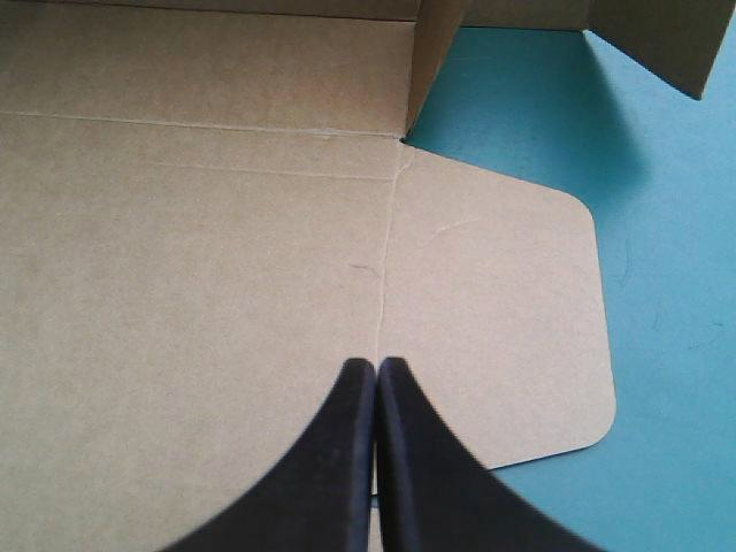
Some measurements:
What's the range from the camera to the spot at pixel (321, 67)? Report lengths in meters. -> 0.338 m
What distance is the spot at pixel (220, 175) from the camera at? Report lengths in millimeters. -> 298 mm
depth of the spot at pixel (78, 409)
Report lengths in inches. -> 9.3 in
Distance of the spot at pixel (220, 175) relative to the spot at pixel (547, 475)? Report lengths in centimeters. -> 20.8 cm
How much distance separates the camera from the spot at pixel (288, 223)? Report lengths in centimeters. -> 28.2 cm
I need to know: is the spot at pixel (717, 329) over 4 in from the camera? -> yes
